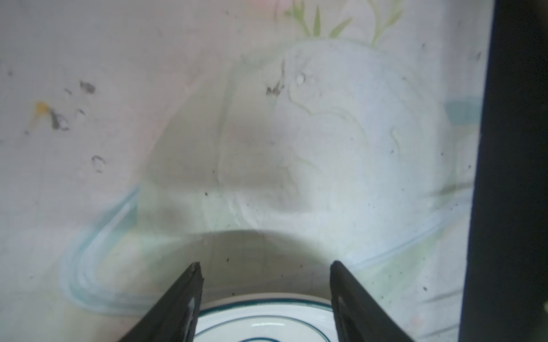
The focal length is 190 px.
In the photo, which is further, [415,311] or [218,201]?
[415,311]

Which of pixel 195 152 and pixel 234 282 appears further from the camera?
pixel 234 282

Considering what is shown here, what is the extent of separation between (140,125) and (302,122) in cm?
7.5

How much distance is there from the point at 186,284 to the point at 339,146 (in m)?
0.094

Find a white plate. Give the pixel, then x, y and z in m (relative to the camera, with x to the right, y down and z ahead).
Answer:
[260,318], at (-0.004, 0.089, 0.119)

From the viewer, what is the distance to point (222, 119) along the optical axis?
0.090 meters

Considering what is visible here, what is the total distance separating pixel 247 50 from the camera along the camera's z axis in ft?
0.277

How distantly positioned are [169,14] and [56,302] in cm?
14.9

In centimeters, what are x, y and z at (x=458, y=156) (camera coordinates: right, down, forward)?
(11.6, -0.5, 11.6)

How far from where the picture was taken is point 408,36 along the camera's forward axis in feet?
0.306

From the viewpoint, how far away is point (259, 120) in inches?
3.64

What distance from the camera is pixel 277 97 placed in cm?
9.1

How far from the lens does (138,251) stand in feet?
0.338

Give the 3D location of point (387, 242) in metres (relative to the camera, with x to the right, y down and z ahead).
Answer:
(0.080, 0.048, 0.127)

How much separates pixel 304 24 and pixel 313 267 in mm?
128

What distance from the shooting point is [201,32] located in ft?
0.264

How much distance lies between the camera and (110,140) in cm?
8.6

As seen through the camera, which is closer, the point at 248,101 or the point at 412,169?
the point at 248,101
